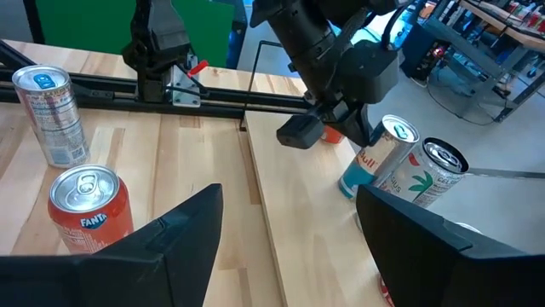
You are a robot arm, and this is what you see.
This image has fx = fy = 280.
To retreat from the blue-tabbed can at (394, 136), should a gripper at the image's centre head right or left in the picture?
left

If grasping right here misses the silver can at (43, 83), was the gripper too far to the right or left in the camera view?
right

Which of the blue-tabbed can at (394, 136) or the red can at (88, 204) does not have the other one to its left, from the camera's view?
the red can

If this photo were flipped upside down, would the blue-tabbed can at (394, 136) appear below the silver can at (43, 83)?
no

